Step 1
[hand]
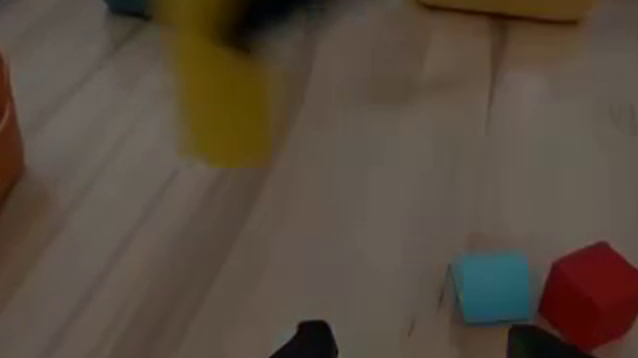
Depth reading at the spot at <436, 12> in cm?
50.4
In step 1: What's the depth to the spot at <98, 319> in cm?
27.7
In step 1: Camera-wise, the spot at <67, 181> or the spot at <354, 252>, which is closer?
spot at <354, 252>
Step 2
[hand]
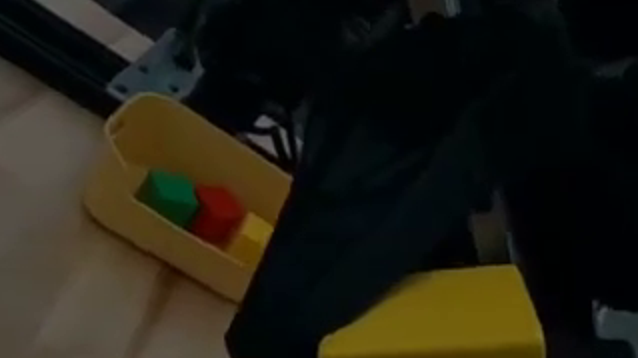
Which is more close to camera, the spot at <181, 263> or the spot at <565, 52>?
spot at <565, 52>
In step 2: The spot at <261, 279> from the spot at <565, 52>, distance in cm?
7.1
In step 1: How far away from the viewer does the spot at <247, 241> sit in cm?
31.2
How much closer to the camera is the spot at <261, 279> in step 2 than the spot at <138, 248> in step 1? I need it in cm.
21.7
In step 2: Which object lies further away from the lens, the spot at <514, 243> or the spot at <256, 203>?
spot at <256, 203>
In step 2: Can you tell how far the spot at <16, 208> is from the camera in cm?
39.3
